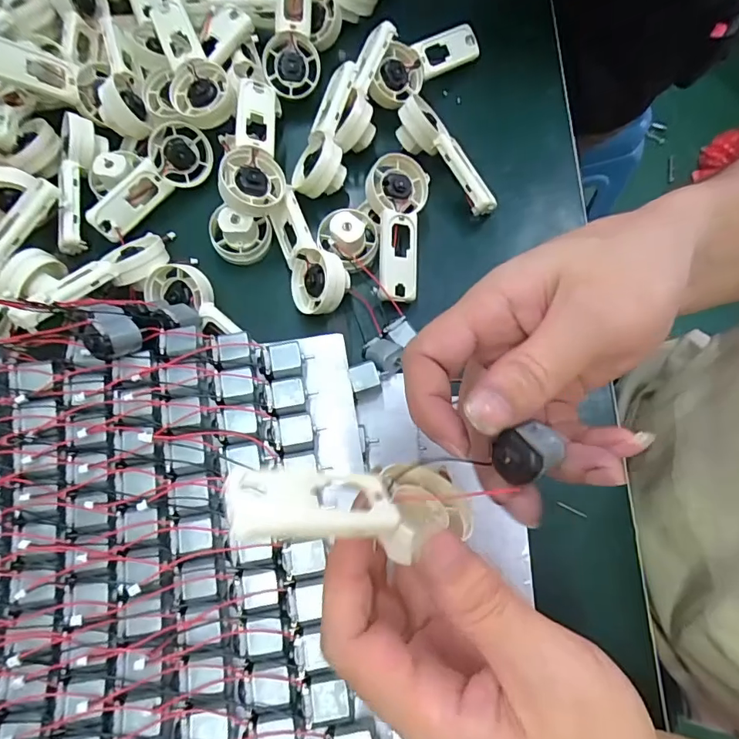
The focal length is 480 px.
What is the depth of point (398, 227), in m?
0.294
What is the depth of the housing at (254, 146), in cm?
30.8
